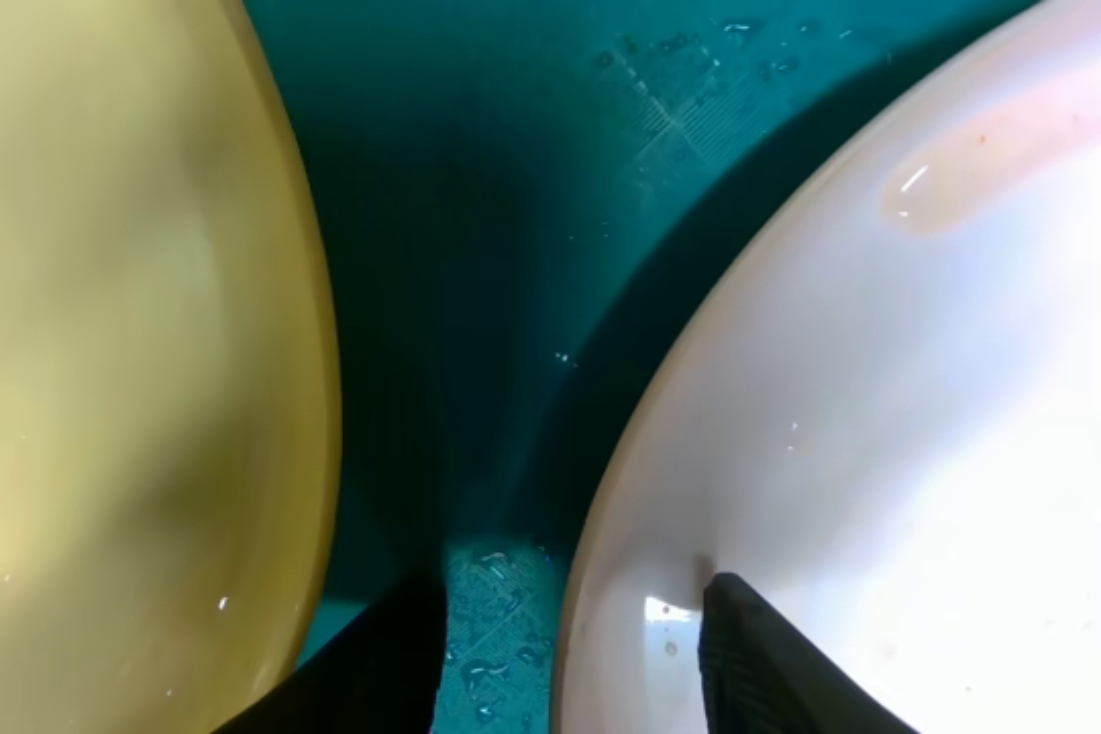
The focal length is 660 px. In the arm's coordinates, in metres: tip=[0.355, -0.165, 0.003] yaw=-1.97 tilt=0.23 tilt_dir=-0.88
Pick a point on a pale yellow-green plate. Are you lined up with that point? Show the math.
Pale yellow-green plate: at (119, 253)
Where the gripper would land: (566, 598)
Offset right in the picture ≈ -0.054 m
Offset up in the picture ≈ 0.050 m
Picture right, in the arm's axes = (cos(yaw), sin(yaw)) = (cos(-1.97), sin(-1.97)) = (-0.389, -0.921)
Picture up, in the arm's axes = (-sin(yaw), cos(yaw)) = (0.921, -0.389)
Move = offset right × picture right + offset up × picture up = -0.054 × (-0.389, -0.921) + 0.050 × (0.921, -0.389) = (0.067, 0.030) m
New position = tip + move = (0.355, -0.165) + (0.067, 0.030) = (0.422, -0.135) m
Length of the move = √(0.067² + 0.030²) = 0.073 m
Lined up (within 0.02 m)? 0.073 ≥ 0.02, so no
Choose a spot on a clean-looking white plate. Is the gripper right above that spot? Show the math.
Clean-looking white plate: at (922, 445)
Where the gripper would land: (566, 598)
Offset right in the picture ≈ 0.054 m
Offset up in the picture ≈ 0.021 m
Picture right, in the arm's axes = (cos(yaw), sin(yaw)) = (cos(-1.97), sin(-1.97)) = (-0.389, -0.921)
Picture up, in the arm's axes = (-sin(yaw), cos(yaw)) = (0.921, -0.389)
Move = offset right × picture right + offset up × picture up = 0.054 × (-0.389, -0.921) + 0.021 × (0.921, -0.389) = (-0.002, -0.058) m
New position = tip + move = (0.355, -0.165) + (-0.002, -0.058) = (0.353, -0.223) m
Length of the move = √((-0.002)² + (-0.058)²) = 0.058 m
Lined up (within 0.02 m)? 0.058 ≥ 0.02, so no
